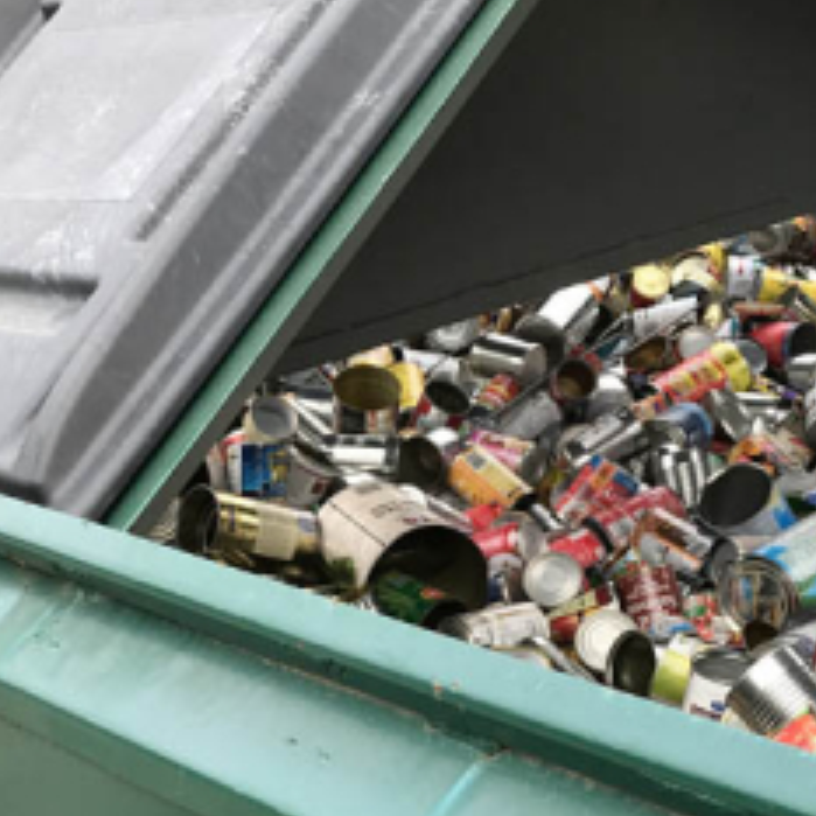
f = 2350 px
how long is the thing, the steel can seen at (400, 541)
(Unit: metres) Digits only.
Answer:
0.17
distance from camera to the steel can seen at (400, 541), in metres? Digits only.
Answer:
2.28
